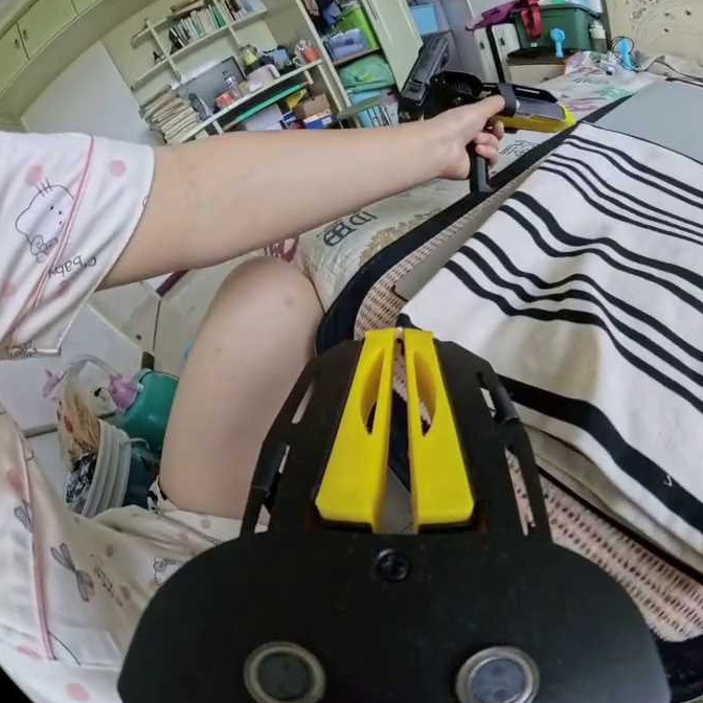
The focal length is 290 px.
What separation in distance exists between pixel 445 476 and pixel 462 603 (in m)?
0.031

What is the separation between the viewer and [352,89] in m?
2.179

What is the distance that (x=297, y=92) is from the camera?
2.171m

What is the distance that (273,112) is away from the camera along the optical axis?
2.261 metres

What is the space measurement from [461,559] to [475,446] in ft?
0.104

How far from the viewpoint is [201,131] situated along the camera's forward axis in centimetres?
198.7

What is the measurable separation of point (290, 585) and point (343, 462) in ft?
0.108

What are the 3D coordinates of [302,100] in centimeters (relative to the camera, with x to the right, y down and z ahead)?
(-57.4, -240.3, 226.9)

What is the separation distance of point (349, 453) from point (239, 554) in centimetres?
3.6

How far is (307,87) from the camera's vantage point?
214.6cm

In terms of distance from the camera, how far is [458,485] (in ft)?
0.204

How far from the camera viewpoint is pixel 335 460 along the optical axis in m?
0.073

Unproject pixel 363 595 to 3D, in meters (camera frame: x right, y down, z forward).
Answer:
(0.000, 0.043, 0.042)

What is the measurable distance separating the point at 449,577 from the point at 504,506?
0.023 meters

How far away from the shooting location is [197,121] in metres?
1.921

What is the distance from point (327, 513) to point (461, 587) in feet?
0.109

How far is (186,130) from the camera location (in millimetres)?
1929

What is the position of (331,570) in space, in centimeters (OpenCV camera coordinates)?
(-0.5, 4.0, 4.6)
